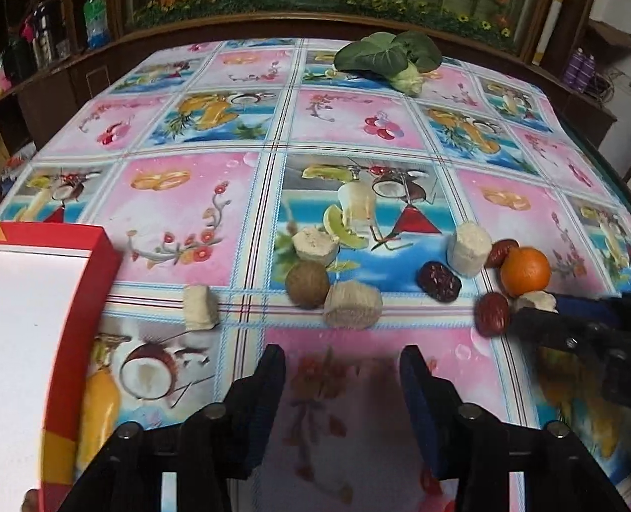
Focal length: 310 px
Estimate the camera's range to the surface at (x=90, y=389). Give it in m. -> 0.120
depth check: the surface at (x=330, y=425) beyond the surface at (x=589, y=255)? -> No
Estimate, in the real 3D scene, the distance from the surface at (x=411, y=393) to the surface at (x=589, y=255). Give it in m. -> 0.245
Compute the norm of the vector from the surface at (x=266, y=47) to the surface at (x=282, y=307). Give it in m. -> 0.461
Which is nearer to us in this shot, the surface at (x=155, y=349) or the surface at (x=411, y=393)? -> surface at (x=411, y=393)
